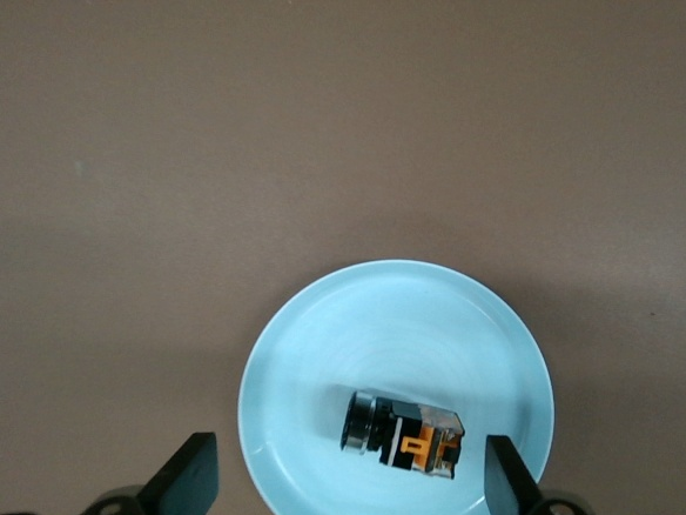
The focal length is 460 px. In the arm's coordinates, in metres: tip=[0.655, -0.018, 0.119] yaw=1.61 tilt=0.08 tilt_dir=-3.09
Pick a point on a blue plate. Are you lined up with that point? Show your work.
Blue plate: pixel (294, 352)
Going straight down, the gripper lands at: (362, 392)
Offset right in the image ≈ -0.042 m
Offset up in the image ≈ 0.022 m
Image right, in the arm's axes = (cos(yaw), sin(yaw)) = (cos(1.61), sin(1.61)) = (-0.039, 0.999)
Image up, in the arm's axes = (-sin(yaw), cos(yaw)) = (-0.999, -0.039)
Move = offset right × image right + offset up × image up = -0.042 × (-0.039, 0.999) + 0.022 × (-0.999, -0.039) = (-0.020, -0.043) m
Target = tip + move = (0.655, -0.018) + (-0.020, -0.043) = (0.635, -0.061) m
Length of the move = √((-0.020)² + (-0.043)²) = 0.047 m
Lined up (within 0.02 m)? 0.047 ≥ 0.02, so no
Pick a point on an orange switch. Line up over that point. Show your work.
Orange switch: pixel (403, 437)
Going straight down, the gripper lands at: (362, 392)
Offset right in the image ≈ 0.023 m
Offset up in the image ≈ -0.022 m
Image right, in the arm's axes = (cos(yaw), sin(yaw)) = (cos(1.61), sin(1.61)) = (-0.039, 0.999)
Image up, in the arm's axes = (-sin(yaw), cos(yaw)) = (-0.999, -0.039)
Move = offset right × image right + offset up × image up = 0.023 × (-0.039, 0.999) + (-0.022) × (-0.999, -0.039) = (0.021, 0.024) m
Target = tip + move = (0.655, -0.018) + (0.021, 0.024) = (0.676, 0.006) m
Length of the move = √(0.021² + 0.024²) = 0.032 m
Lined up before moving (within 0.02 m)? 0.032 ≥ 0.02, so no
